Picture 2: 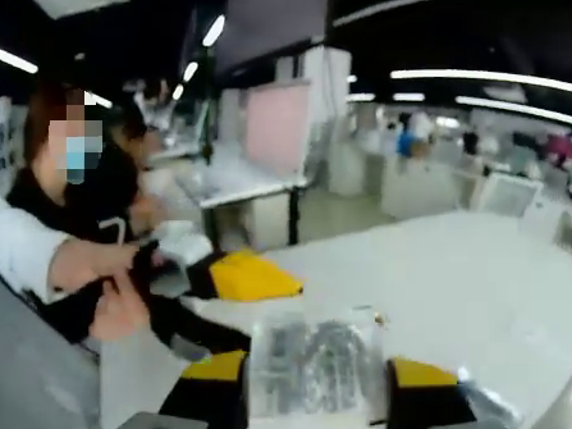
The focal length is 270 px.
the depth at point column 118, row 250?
7.9 inches
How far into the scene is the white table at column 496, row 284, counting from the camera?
16.9 inches
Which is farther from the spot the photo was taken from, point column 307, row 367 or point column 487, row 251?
point column 487, row 251
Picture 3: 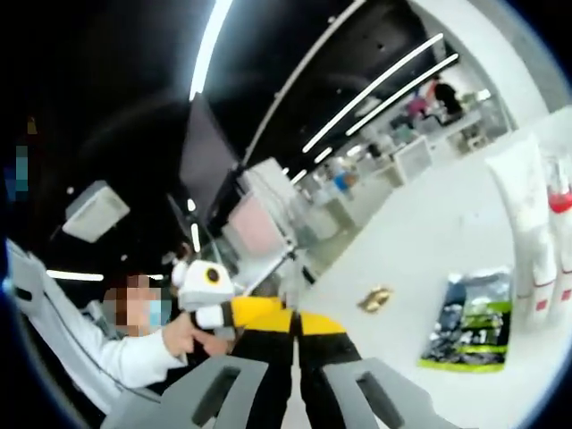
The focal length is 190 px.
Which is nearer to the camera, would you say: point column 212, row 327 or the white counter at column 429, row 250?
point column 212, row 327
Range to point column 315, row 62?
89.2 inches
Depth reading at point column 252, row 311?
5.9 inches
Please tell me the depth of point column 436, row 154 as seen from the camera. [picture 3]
62.4 inches
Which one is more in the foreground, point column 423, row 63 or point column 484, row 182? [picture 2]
point column 484, row 182
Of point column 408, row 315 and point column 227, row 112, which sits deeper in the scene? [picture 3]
point column 227, row 112
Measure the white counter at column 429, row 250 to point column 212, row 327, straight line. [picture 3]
16.4 inches
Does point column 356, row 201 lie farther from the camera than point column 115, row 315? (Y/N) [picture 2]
Y
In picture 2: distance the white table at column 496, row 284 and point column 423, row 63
198.8 inches
